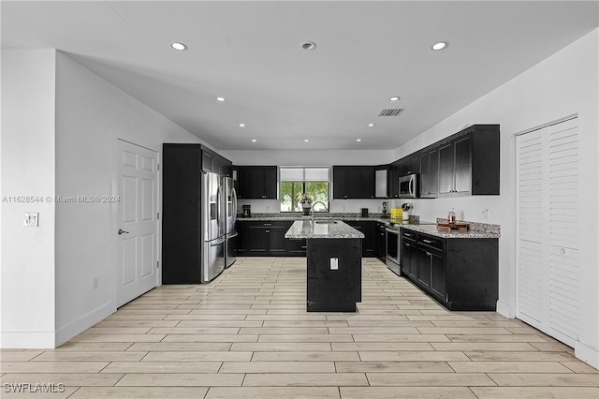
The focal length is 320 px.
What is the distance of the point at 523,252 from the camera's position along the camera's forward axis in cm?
353

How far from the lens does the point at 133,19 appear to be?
95.3 inches

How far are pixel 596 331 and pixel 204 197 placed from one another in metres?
4.81

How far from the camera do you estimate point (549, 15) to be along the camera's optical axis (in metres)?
2.37

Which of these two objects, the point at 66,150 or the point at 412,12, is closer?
the point at 412,12

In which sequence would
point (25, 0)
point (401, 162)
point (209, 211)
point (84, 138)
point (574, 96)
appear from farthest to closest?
point (401, 162) → point (209, 211) → point (84, 138) → point (574, 96) → point (25, 0)

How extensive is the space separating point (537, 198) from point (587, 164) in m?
0.71

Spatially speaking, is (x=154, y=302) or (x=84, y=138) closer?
(x=84, y=138)

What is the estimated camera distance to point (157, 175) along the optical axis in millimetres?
4984

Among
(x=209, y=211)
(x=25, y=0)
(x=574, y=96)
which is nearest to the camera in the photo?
(x=25, y=0)

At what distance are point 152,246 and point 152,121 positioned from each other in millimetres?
1865

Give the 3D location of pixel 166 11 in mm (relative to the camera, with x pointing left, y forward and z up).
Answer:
(954, 2318, 1342)

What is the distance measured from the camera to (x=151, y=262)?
482 cm

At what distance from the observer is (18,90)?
296 centimetres

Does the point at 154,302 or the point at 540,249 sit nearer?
the point at 540,249

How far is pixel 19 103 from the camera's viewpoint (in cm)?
295

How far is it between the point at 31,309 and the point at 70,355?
60 cm

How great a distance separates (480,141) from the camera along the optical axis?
3.88 m

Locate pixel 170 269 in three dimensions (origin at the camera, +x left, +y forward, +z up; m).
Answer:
(2.04, 5.13, -1.10)

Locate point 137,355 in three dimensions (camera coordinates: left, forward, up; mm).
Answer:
(1392, 2777, -1335)

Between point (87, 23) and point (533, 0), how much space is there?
322 cm

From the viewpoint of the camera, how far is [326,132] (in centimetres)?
635

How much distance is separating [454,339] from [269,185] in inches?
227
